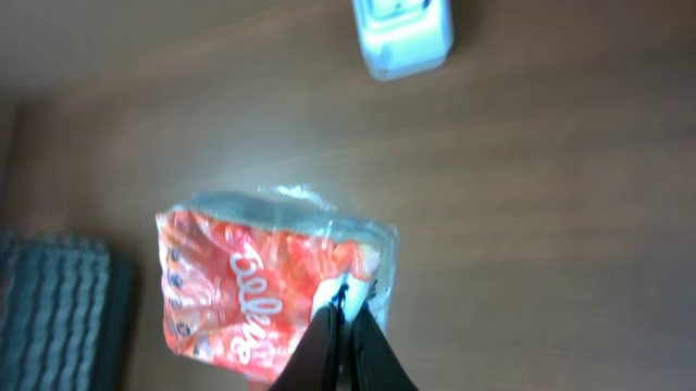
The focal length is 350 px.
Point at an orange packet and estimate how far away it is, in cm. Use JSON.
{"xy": [245, 288], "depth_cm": 10.9}
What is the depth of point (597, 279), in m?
0.319
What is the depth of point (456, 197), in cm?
38.1
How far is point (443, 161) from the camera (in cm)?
39.4
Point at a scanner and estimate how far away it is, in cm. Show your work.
Position in the image: (402, 39)
Endpoints: (359, 40), (452, 40)
Size in pixels = 452 − 359 = 93 px
Physical size ≈ 10.6 cm
Distance from the camera = focal length × physical size / size in pixels = 350 × 10.6 / 93 = 39.9 cm
